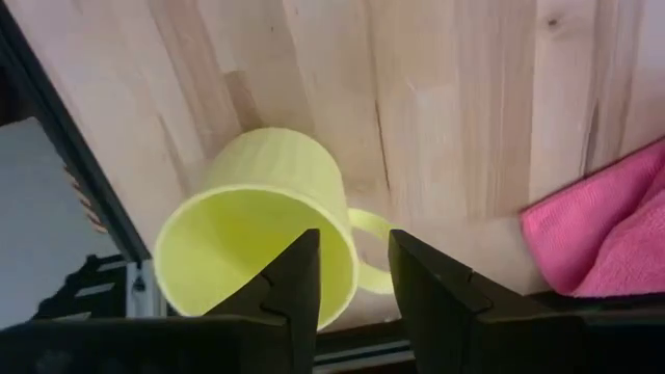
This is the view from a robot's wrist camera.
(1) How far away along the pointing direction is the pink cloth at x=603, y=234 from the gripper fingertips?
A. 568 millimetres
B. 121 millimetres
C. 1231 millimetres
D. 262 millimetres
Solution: B.
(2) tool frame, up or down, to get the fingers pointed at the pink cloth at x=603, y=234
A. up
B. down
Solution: B.
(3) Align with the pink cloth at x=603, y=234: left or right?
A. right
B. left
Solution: A.
